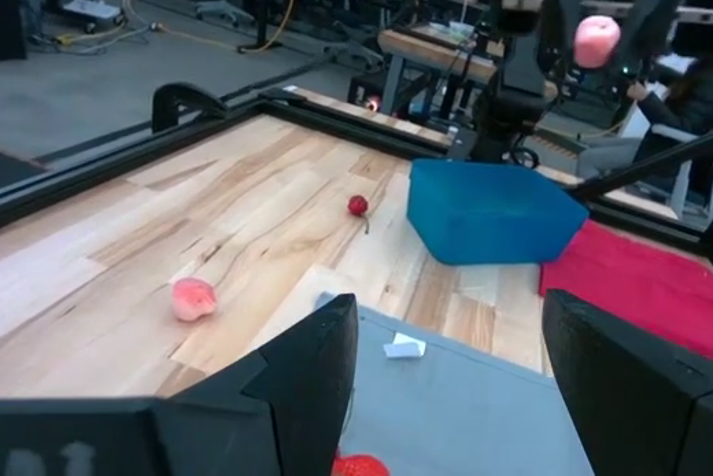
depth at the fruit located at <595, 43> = 300 mm
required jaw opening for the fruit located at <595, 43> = 28 mm
